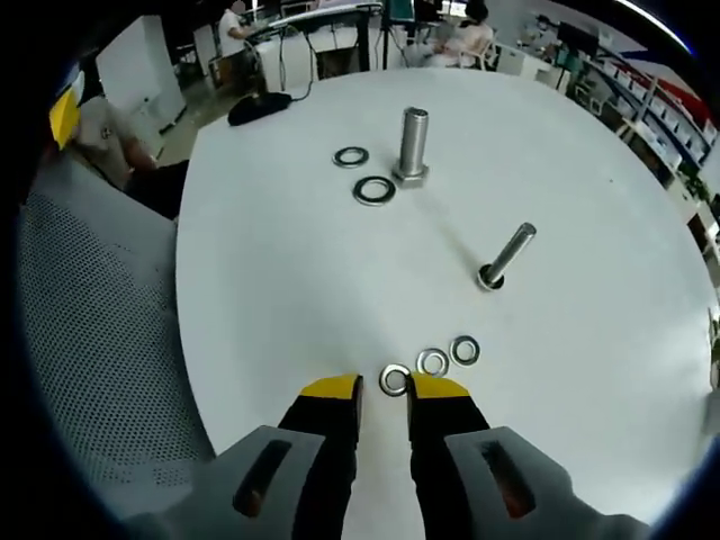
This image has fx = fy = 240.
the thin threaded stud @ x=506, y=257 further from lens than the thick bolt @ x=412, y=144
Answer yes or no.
no

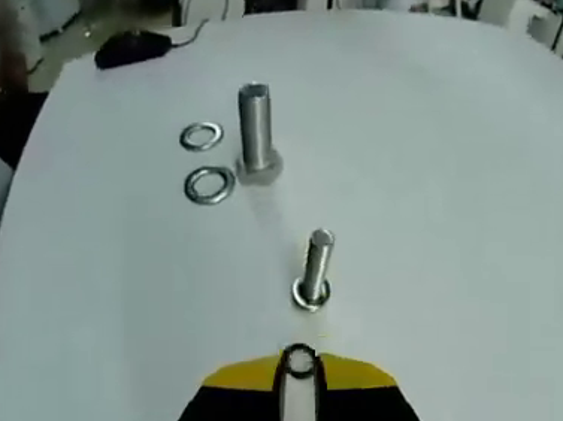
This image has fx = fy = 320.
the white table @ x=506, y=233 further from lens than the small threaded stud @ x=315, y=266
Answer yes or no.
yes

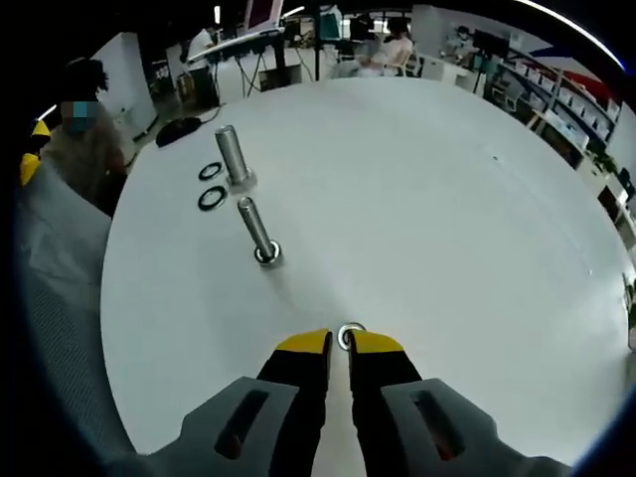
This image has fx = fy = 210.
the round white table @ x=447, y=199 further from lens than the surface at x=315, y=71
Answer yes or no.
no

